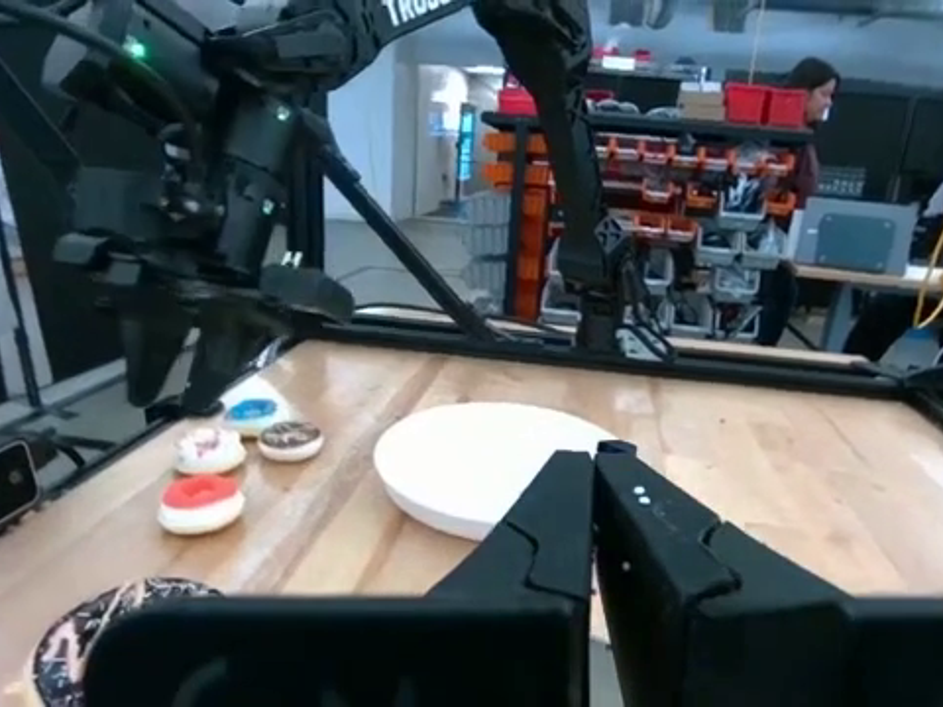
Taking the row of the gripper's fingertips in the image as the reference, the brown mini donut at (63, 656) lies below it.
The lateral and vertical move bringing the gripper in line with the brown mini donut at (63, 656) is 203 millimetres to the left and 153 millimetres down.
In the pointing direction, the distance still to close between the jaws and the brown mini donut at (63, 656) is 104 millimetres.
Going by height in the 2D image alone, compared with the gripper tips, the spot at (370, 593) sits lower.
